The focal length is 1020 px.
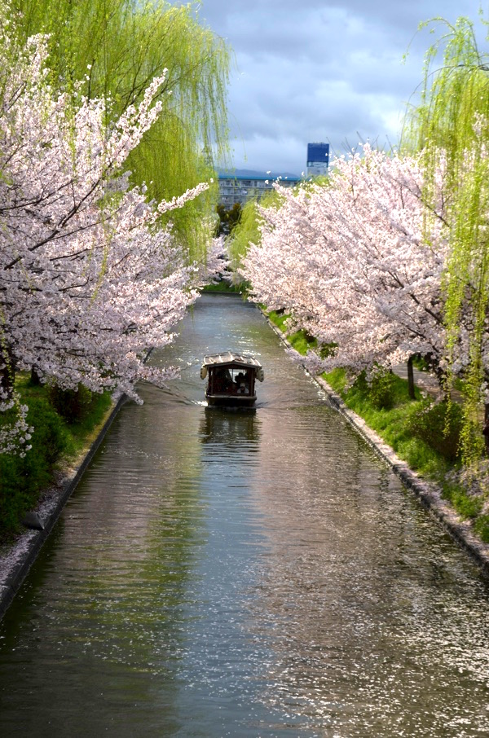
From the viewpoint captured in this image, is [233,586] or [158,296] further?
[158,296]

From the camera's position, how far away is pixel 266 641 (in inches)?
487

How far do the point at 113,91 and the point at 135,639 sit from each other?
43.2ft

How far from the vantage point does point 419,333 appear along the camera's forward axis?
2075cm

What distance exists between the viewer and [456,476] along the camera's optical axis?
20406mm

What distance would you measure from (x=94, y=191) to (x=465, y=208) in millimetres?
5741

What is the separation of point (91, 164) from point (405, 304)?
7574 mm

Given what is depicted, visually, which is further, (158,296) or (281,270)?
(281,270)

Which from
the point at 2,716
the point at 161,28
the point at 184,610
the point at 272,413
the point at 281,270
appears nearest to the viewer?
the point at 2,716

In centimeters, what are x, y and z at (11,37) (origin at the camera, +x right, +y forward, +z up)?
(-340, 1478, 483)

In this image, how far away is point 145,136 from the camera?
85.6 ft

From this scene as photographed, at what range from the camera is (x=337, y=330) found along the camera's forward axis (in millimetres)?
28766

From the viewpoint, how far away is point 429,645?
12469mm

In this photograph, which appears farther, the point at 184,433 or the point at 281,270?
the point at 281,270

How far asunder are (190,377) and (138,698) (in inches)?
1178

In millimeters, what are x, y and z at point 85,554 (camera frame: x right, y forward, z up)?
(-2481, 15906, -2901)

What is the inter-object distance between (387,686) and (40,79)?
31.8 ft

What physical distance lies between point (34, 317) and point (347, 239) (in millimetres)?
9252

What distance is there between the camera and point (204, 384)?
3878 centimetres

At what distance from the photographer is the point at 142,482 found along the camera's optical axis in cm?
2145

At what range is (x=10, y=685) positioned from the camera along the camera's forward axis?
10797 mm

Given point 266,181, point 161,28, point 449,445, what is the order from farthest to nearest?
point 266,181 → point 161,28 → point 449,445

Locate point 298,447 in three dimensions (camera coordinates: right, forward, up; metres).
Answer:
(1.42, 26.56, -2.06)
